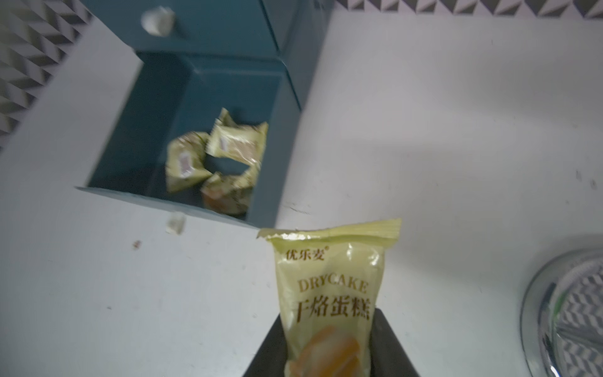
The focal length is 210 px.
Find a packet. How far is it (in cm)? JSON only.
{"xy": [185, 170], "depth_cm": 23.3}
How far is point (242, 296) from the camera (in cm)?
21.5
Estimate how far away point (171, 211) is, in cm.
25.2
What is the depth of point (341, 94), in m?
0.27
